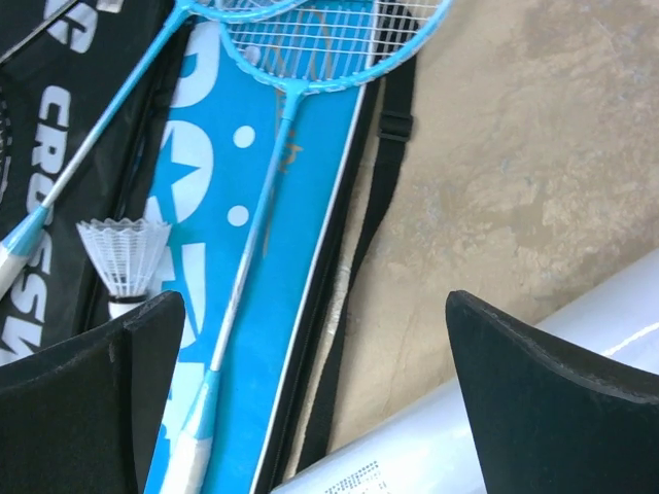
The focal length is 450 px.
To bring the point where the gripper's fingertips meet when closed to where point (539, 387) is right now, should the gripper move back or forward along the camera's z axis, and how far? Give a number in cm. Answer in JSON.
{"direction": "back", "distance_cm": 6.1}

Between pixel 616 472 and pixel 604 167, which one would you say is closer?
pixel 616 472

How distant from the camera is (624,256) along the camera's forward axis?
0.262 meters

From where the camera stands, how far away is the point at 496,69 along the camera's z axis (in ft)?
0.990

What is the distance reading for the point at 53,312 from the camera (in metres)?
0.377

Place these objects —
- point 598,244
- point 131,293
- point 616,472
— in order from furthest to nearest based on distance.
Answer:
point 131,293 > point 598,244 > point 616,472

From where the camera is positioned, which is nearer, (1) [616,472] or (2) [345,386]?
(1) [616,472]

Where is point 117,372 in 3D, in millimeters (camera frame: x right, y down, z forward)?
(-48, 28, 99)

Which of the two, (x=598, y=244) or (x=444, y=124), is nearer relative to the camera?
(x=598, y=244)

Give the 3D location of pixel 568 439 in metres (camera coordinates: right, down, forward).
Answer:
(0.042, 0.034, 0.078)

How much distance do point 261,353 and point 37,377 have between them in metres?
0.233

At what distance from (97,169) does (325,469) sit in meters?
0.300

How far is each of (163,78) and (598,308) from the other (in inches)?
13.94

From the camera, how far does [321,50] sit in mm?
321

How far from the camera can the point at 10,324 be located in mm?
394

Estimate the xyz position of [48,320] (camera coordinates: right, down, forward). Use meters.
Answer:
(-0.243, 0.064, 0.378)

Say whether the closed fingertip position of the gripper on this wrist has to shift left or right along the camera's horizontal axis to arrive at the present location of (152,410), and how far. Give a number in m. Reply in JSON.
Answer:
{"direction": "left", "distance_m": 0.043}

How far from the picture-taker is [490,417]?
4.44 inches

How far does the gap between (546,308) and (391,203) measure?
0.383 feet

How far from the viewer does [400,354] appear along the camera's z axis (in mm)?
291

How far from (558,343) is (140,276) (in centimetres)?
29.1

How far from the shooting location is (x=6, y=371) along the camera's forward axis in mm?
82

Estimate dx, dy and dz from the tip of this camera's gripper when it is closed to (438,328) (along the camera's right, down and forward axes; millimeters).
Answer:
(74, 35, 138)

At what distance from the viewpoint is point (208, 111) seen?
35.5 centimetres

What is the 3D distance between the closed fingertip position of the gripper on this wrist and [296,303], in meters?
0.155

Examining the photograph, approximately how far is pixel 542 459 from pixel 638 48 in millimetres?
292

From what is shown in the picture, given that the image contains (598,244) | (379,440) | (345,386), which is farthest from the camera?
(345,386)
